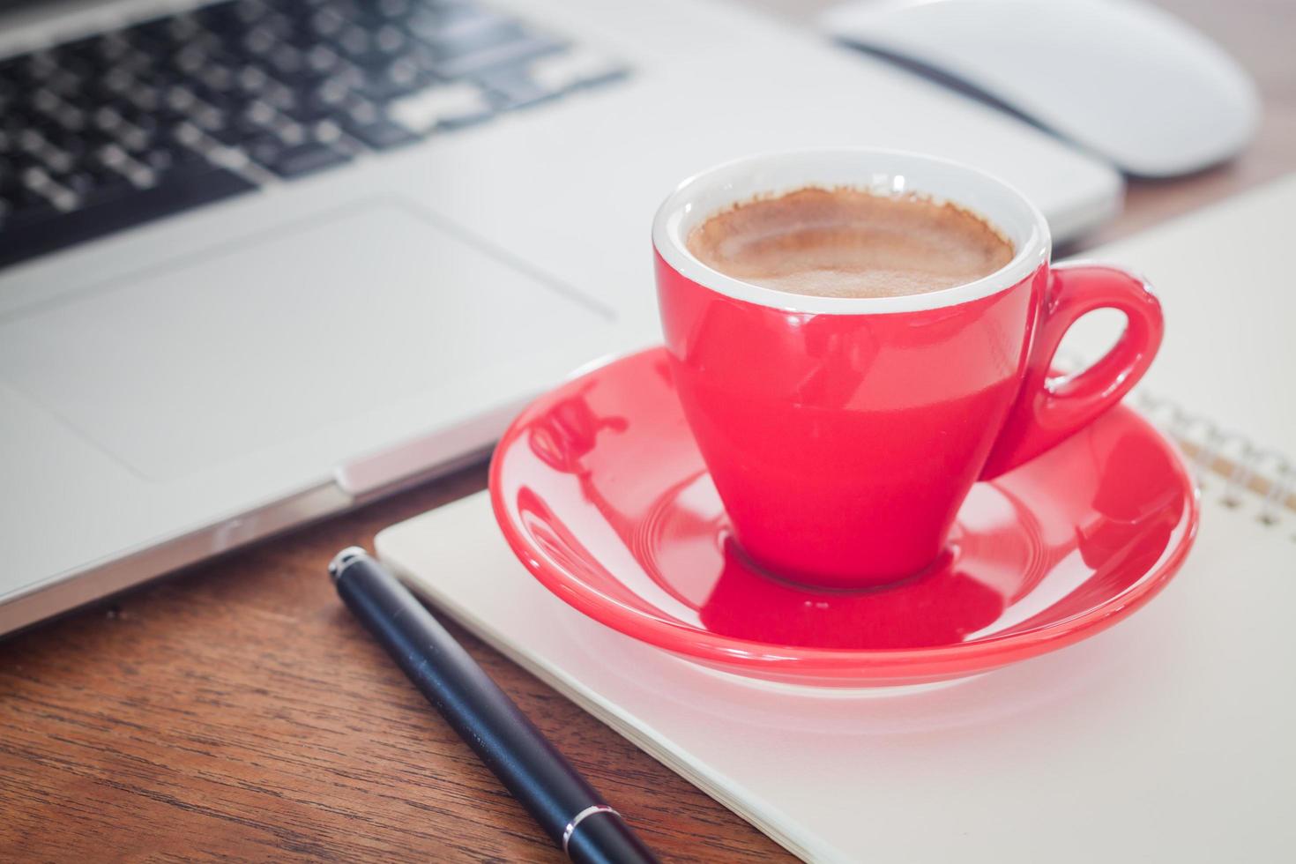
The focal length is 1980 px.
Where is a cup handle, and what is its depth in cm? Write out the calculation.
Position in the image: (1088, 386)
Edges: (984, 480), (1132, 275)
Size in the image = √((1132 − 984)² + (480 − 275)²) = 253 px
Real size ≈ 4.2 cm
Depth = focal length × real size / size in the image = 1980 × 4.2 / 253 = 32.9 cm
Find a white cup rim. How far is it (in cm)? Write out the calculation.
Position in the image: (851, 175)
Edges: (656, 214), (1045, 226)
Size in the image = √((1045 − 656)² + (226 − 214)²) = 389 px
Real size ≈ 6.5 cm
Depth = focal length × real size / size in the image = 1980 × 6.5 / 389 = 33.1 cm
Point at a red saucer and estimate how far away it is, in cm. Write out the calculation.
Position in the image: (739, 618)
Edges: (495, 515), (1174, 571)
Size in the image = √((1174 − 495)² + (571 − 515)²) = 681 px
Real size ≈ 11.4 cm
Depth = focal length × real size / size in the image = 1980 × 11.4 / 681 = 33.1 cm
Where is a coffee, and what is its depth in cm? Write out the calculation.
Position in the image: (851, 242)
Edges: (687, 240), (1011, 248)
Size in the image = √((1011 − 687)² + (248 − 240)²) = 324 px
Real size ≈ 5.5 cm
Depth = focal length × real size / size in the image = 1980 × 5.5 / 324 = 33.6 cm
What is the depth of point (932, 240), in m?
0.33
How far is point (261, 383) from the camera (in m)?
0.38
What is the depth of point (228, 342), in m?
0.40
